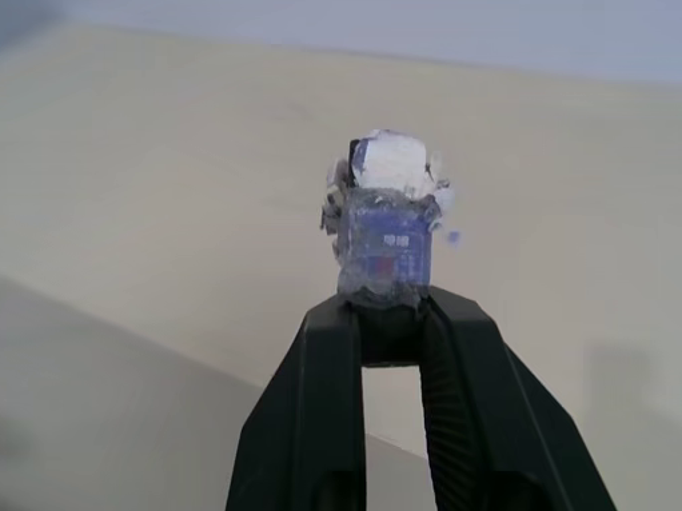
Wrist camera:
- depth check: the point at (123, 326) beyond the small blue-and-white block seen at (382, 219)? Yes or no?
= Yes
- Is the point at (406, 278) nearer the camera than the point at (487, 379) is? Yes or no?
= No
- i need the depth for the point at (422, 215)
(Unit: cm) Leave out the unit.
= 9.4
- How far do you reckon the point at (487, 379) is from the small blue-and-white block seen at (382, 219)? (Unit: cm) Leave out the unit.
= 3.6
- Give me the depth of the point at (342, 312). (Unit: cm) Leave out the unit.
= 8.4
